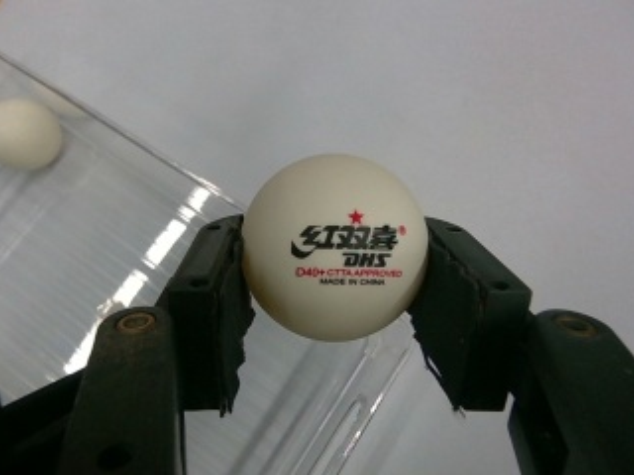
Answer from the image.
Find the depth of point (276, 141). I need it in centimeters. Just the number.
26.5
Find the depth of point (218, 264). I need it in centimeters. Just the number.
8.2
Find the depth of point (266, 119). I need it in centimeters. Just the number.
26.8
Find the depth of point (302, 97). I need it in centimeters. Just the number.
27.2
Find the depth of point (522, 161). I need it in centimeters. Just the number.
27.0
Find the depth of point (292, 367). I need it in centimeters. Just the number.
23.8
